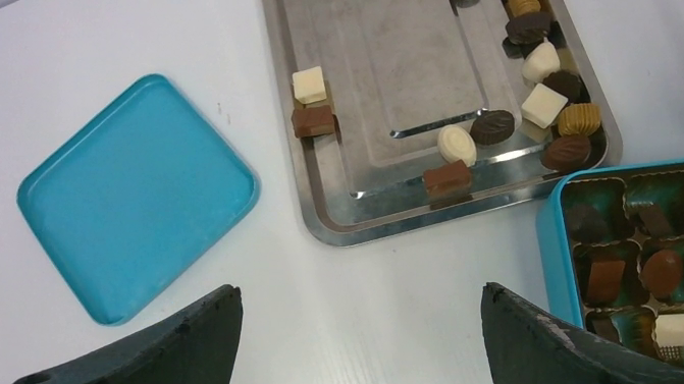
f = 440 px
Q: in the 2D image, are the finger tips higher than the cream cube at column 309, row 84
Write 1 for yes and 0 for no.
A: 0
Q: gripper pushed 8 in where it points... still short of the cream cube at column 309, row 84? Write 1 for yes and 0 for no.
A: 1
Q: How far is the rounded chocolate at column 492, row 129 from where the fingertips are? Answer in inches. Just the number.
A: 10
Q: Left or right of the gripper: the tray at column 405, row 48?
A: right
